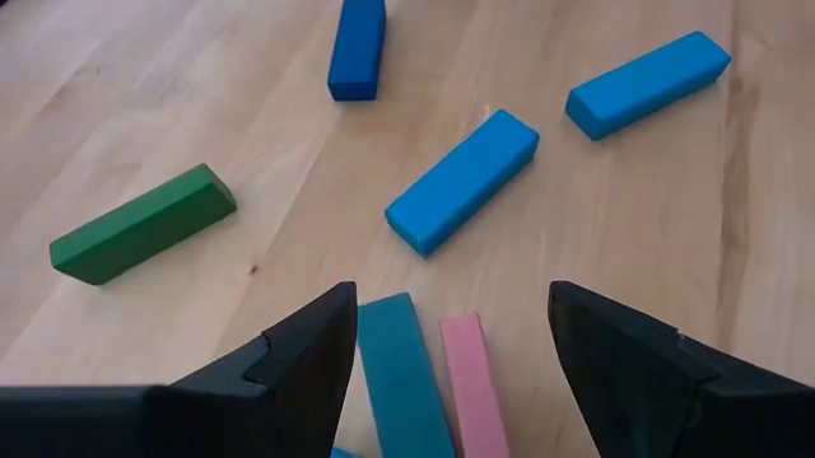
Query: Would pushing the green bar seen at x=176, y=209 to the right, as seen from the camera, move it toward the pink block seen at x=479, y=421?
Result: Yes.
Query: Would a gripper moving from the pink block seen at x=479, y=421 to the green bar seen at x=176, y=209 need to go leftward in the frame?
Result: Yes.
